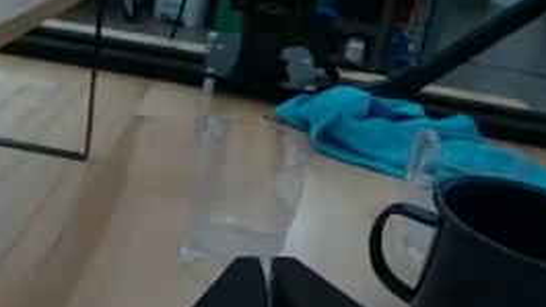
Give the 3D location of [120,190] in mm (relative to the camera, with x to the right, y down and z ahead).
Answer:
(-116, 28, 495)

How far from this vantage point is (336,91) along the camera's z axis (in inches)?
27.31

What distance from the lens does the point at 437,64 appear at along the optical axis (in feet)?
2.498

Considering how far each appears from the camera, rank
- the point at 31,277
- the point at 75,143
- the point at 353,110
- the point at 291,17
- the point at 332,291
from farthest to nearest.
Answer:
1. the point at 291,17
2. the point at 353,110
3. the point at 75,143
4. the point at 31,277
5. the point at 332,291

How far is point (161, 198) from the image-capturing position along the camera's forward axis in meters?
0.493

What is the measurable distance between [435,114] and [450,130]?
89 millimetres

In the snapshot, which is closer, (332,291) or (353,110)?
(332,291)

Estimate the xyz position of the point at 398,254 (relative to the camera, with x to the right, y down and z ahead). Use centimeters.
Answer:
(8.9, 7.3, 48.6)

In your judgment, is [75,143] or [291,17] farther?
[291,17]

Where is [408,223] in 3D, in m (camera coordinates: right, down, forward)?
(0.105, 0.056, 0.534)

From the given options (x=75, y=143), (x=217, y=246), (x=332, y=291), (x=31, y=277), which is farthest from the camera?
(x=75, y=143)

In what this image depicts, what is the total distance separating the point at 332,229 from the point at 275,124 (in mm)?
213

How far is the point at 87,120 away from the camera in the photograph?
58.3 centimetres

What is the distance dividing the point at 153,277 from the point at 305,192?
0.190m

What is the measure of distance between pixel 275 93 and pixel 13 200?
0.371m

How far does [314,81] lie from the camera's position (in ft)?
2.501

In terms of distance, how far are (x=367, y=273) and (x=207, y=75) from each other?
37.6 centimetres

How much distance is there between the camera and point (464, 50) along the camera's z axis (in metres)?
0.753

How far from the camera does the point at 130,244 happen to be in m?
0.426

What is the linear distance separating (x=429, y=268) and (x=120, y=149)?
29.9cm

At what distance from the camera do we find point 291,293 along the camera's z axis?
0.295 feet

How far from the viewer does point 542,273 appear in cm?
31.4

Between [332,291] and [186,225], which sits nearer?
[332,291]
